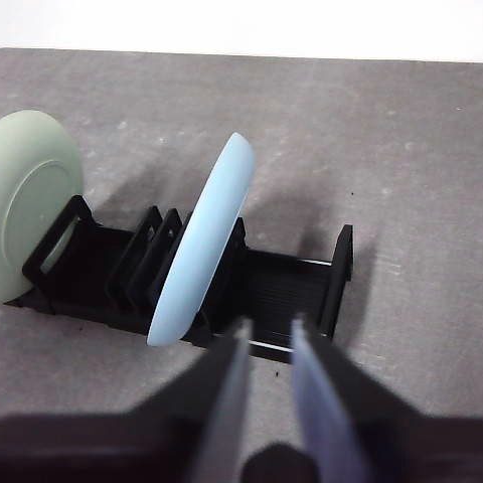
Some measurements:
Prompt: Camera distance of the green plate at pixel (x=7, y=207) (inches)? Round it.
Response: 15 in

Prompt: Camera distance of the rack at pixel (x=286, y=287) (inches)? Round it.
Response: 19 in

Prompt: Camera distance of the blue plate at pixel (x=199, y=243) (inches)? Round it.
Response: 12 in

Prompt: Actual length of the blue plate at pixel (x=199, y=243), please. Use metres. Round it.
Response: 0.17 m

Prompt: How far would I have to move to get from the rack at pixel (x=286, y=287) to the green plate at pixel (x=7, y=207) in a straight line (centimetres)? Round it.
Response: 27 cm

